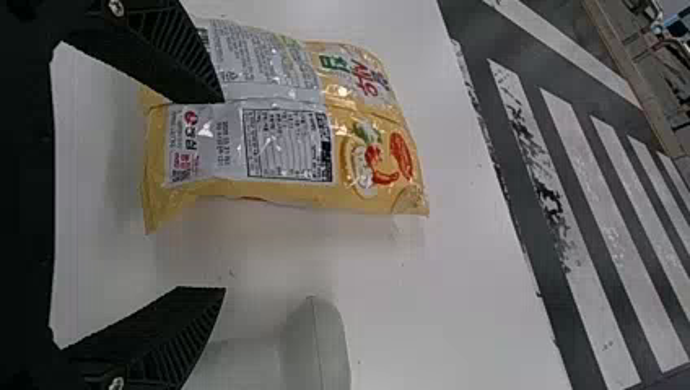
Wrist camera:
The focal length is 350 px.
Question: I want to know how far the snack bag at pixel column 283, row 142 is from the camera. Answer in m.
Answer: about 0.251 m

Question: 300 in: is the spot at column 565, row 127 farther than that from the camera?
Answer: no

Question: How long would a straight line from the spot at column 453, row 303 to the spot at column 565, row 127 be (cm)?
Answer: about 324.8 cm

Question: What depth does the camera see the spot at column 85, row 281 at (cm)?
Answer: about 20.0 cm

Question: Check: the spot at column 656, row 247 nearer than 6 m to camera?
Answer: yes

